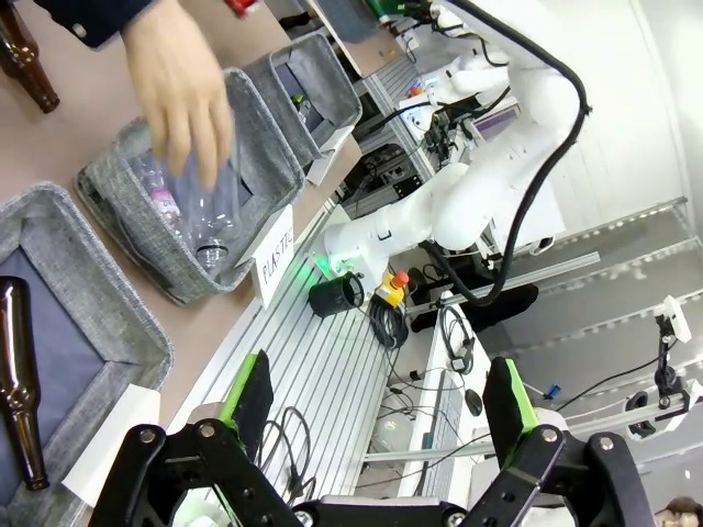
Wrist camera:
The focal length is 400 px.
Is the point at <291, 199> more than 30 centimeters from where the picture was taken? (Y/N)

Y

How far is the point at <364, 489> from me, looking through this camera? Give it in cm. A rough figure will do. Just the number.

84

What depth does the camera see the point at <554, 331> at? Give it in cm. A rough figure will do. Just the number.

365

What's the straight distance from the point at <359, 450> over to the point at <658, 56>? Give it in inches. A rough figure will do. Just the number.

169

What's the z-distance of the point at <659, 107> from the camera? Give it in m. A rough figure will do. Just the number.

2.97

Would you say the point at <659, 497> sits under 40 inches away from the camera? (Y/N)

N

